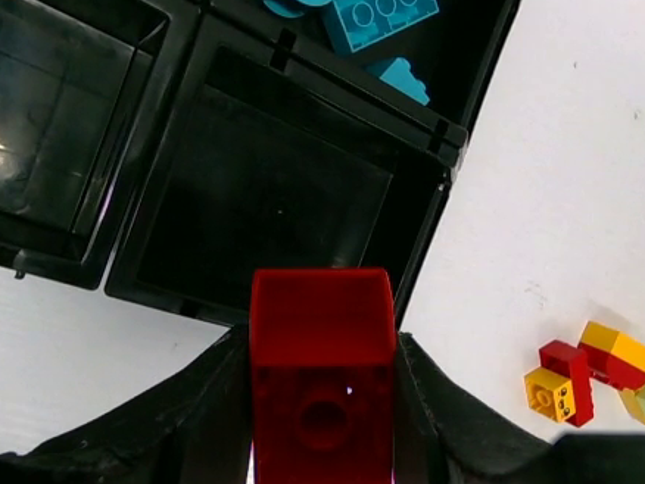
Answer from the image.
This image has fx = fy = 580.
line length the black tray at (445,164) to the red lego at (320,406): 190 millimetres
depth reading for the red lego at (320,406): 134 millimetres
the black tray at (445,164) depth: 295 millimetres
